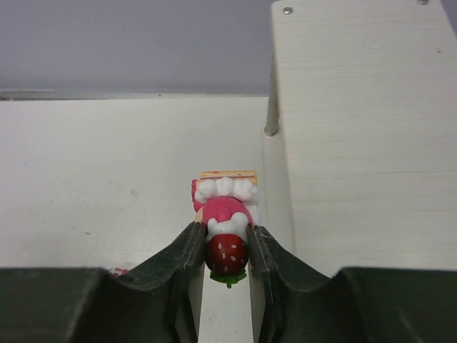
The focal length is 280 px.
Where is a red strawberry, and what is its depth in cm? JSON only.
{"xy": [227, 256], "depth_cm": 12.7}
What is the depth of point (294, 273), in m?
0.07
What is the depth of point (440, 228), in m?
0.24
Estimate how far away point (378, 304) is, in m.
0.03
